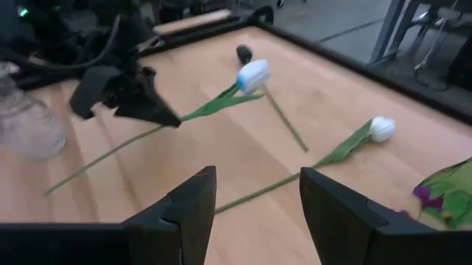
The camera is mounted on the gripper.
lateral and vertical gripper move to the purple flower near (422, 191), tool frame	216 mm right, 112 mm down.
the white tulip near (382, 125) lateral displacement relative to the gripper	206 mm right.
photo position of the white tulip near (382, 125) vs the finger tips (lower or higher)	Higher.
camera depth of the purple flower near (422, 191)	289 mm.
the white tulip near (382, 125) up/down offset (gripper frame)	57 mm down.
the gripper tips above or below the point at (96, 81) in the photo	Below.
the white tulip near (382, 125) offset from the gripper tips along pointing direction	240 mm.
